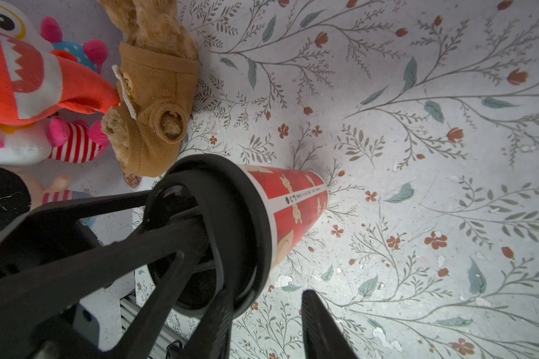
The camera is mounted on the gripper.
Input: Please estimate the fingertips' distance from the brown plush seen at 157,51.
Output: 323 millimetres
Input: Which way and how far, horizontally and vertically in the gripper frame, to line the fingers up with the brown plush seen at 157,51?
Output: left by 150 millimetres, up by 110 millimetres
